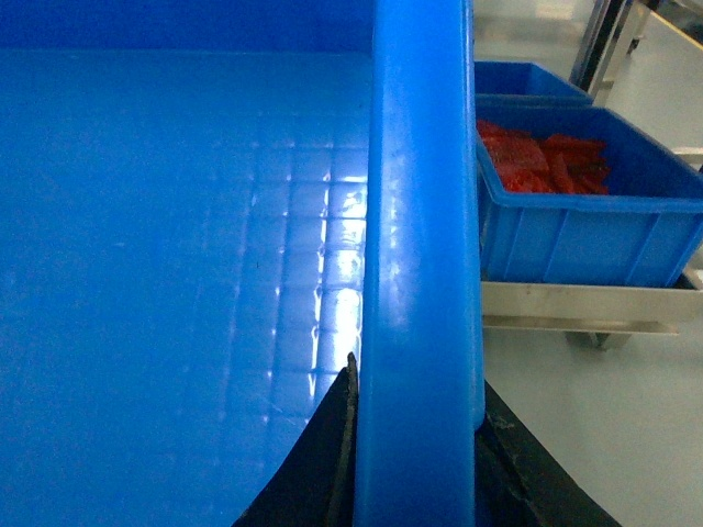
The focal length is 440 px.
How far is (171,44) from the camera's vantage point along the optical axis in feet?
0.92

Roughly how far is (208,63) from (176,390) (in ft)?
0.66

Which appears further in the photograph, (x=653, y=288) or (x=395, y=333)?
(x=653, y=288)

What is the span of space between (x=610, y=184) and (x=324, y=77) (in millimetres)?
818

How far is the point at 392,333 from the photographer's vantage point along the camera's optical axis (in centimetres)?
6.7

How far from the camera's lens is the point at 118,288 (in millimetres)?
238

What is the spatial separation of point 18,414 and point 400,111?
0.24 meters

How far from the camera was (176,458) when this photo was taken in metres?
0.21

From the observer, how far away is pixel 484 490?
7.7 centimetres

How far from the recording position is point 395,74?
0.258 ft

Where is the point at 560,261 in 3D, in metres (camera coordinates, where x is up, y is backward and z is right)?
(0.017, -0.723, 0.330)

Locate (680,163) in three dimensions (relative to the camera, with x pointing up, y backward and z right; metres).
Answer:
(0.184, -0.738, 0.539)

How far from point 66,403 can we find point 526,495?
0.23 m

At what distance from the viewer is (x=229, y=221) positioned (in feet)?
0.80

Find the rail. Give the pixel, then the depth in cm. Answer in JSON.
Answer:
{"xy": [571, 303], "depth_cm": 76.6}

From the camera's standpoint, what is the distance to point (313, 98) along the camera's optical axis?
0.894 feet

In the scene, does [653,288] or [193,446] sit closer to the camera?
[193,446]

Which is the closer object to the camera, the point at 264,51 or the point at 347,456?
the point at 347,456
